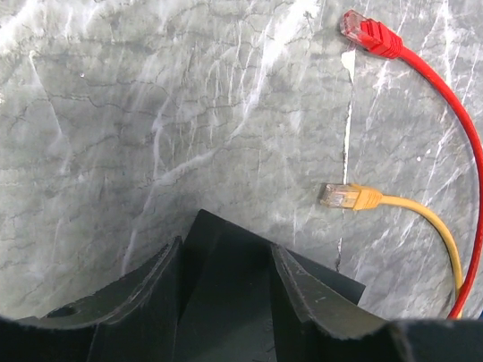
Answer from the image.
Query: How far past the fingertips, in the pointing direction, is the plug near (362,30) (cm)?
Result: 10.5
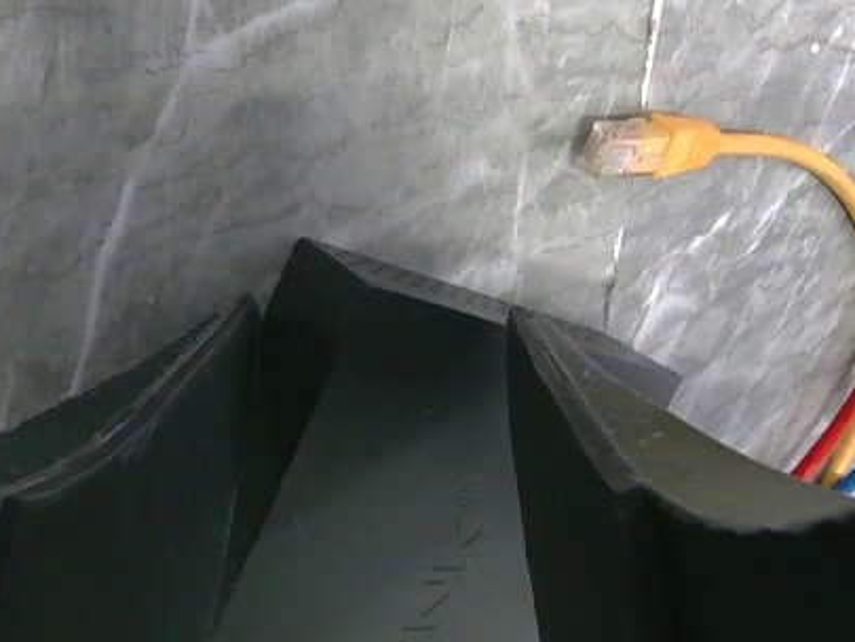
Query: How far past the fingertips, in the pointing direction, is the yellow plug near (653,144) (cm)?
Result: 5.2
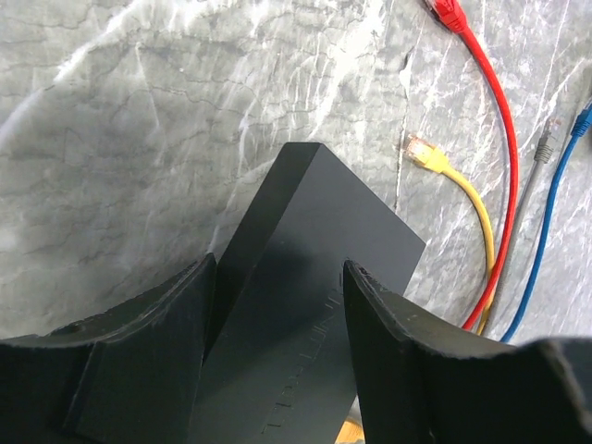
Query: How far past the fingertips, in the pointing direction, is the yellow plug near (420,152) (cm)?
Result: 9.5
